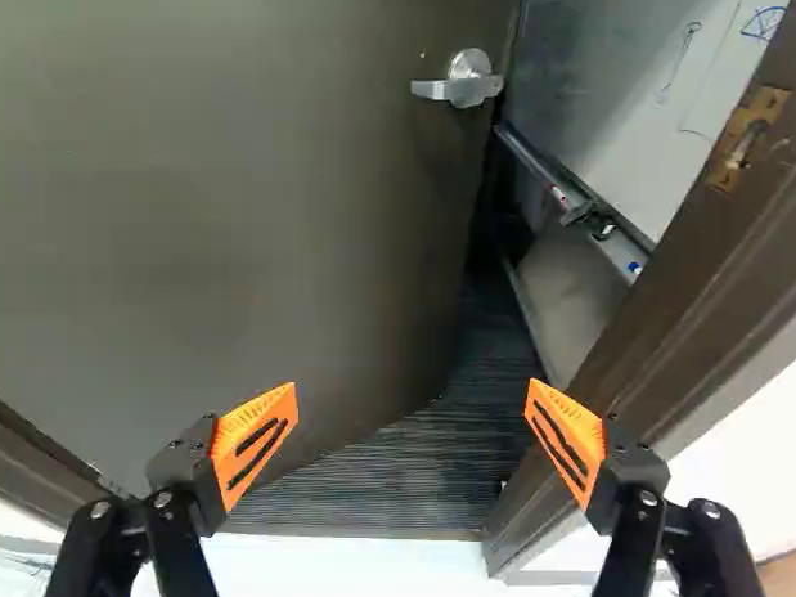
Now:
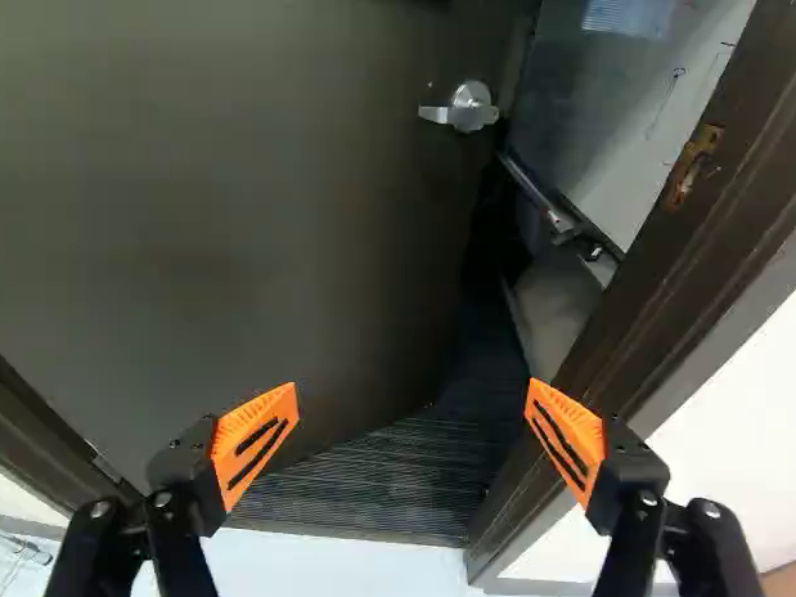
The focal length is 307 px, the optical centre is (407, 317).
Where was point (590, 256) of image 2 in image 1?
[602, 234]
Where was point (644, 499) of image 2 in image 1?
on the gripper
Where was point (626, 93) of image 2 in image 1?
[635, 53]
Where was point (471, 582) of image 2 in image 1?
[492, 574]
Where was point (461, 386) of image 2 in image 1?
[468, 375]
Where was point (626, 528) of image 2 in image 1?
on the gripper
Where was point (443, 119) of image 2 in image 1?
[438, 94]
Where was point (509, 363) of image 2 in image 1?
[518, 350]
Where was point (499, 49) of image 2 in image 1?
[497, 9]
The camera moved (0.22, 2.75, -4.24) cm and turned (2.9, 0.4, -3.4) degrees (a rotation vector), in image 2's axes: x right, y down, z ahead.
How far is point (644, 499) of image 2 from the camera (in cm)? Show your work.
Match in image 1: it moves with the camera, so can't triangulate
Depth by eye ≈ 10.3 cm
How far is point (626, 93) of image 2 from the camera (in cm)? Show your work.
Match in image 1: (635, 53)
Lens distortion: too large to triangulate
Depth by eye ≈ 82.2 cm
